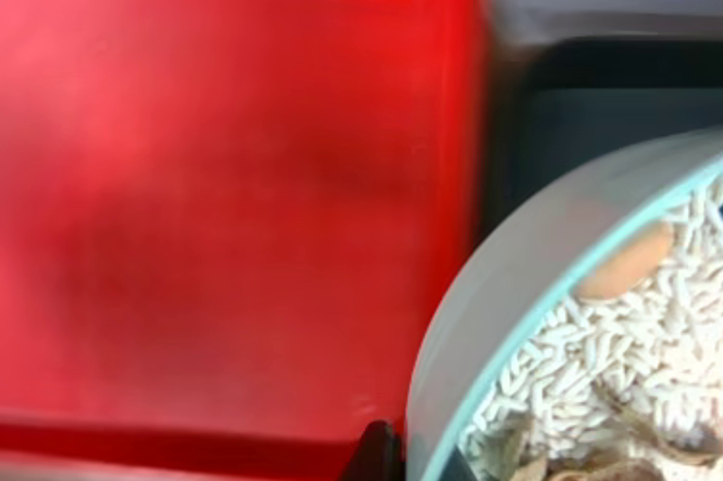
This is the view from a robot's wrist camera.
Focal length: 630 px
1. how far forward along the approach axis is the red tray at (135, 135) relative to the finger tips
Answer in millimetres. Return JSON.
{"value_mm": 174}
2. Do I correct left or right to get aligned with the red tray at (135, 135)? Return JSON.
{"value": "left"}
